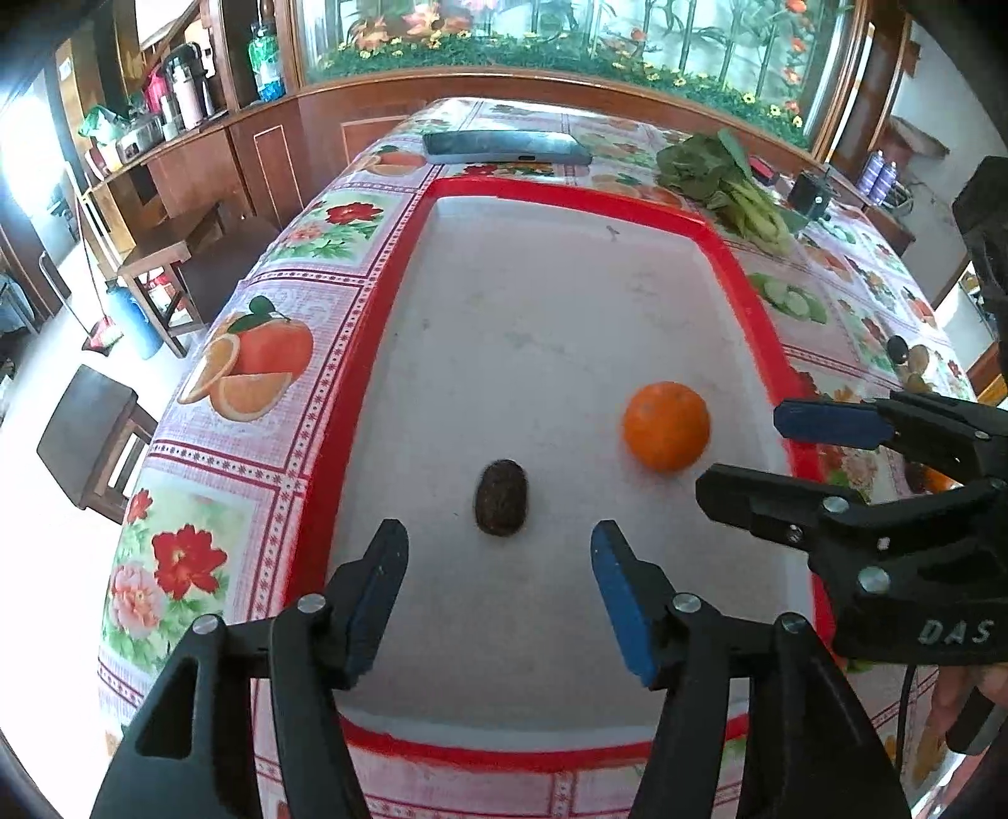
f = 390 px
How far should the jaws open to grab the dark wrinkled date at x=500, y=497, in cm? Roughly is fine. Leave out the unit.
Answer:
2
What's the distance from my viewpoint to the dark wrinkled date at x=500, y=497, in cm? Roughly is fine. Leave out the unit.
Answer:
13
The red-rimmed tray at x=391, y=277 or the phone at x=507, y=147, farther from camera?
Answer:
phone
How much is the distance from the red-rimmed tray at x=391, y=277 to the dark wrinkled date at x=500, y=497, in cm? Roughly is fine. Leave out the unit.
Answer:
12
what length is the dark wrinkled date at x=500, y=497
(in cm) Roughly is fine. Leave out the unit.
Answer:
3
